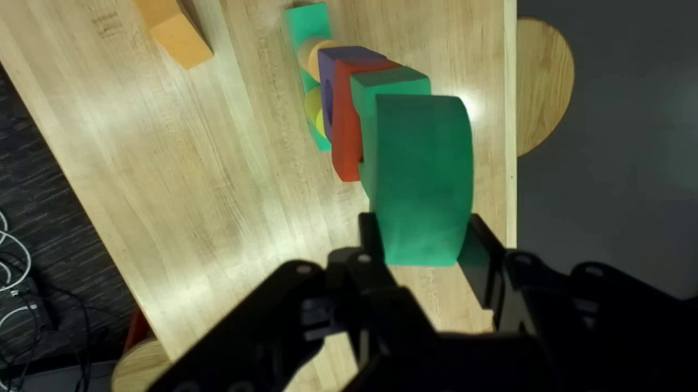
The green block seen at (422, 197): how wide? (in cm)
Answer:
I'd estimate 3.9 centimetres.
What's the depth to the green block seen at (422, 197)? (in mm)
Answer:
Looks like 159 millimetres.
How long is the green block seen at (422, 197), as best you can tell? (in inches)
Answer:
It comes to about 3.0 inches.
